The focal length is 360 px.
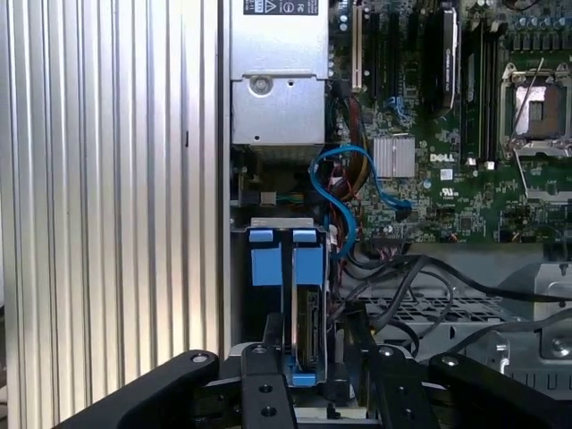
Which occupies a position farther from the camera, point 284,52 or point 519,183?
point 519,183

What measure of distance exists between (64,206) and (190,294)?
0.176 metres

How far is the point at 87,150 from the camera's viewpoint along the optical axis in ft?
1.304

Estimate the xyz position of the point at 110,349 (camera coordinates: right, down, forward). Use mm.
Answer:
(-202, 151, 405)

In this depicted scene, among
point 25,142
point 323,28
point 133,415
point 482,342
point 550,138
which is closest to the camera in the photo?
point 133,415

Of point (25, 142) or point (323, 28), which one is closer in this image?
point (323, 28)

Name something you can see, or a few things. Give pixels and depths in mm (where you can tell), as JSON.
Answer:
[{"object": "blue wire", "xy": [336, 201]}, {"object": "disk", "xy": [307, 328], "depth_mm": 258}]

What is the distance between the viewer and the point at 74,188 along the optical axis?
1.311 feet

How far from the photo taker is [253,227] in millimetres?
250

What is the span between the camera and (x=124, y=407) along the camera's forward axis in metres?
0.086

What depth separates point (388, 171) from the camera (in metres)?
0.376

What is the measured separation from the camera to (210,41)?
39.8 cm

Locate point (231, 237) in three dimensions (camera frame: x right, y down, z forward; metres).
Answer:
(-0.037, 0.013, 0.248)

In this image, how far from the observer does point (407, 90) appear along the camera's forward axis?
1.237ft

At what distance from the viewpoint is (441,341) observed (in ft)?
1.013

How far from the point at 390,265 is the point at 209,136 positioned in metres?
0.248

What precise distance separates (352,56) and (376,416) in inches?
13.84

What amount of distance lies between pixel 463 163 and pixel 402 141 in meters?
0.073
